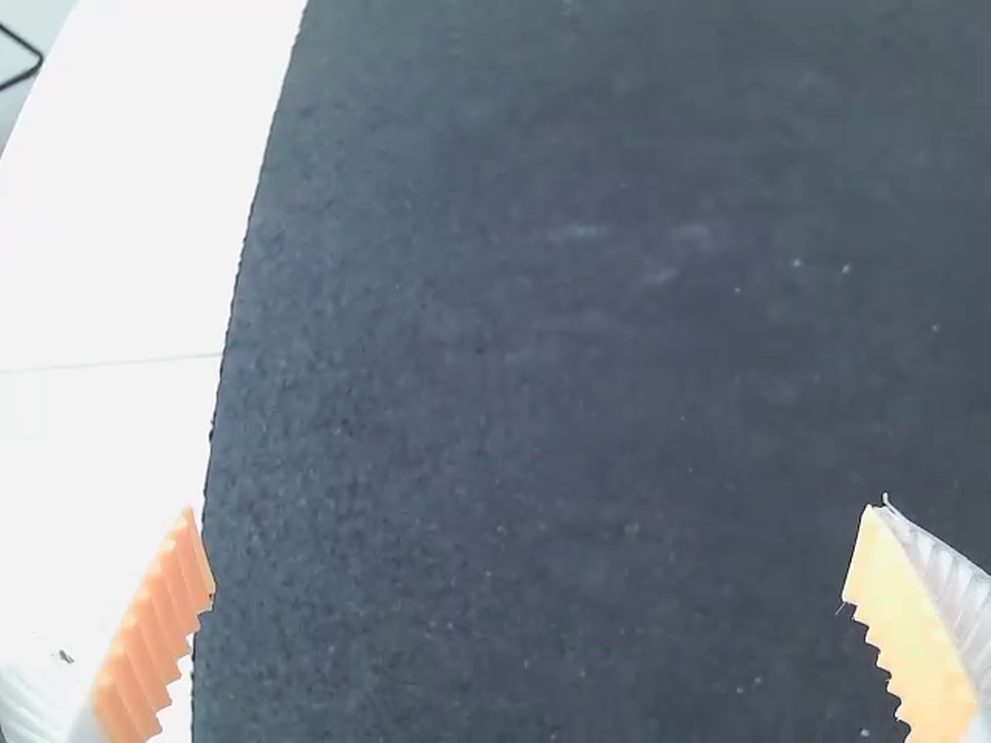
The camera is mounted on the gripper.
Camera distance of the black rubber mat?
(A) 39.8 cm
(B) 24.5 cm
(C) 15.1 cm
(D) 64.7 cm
(A)
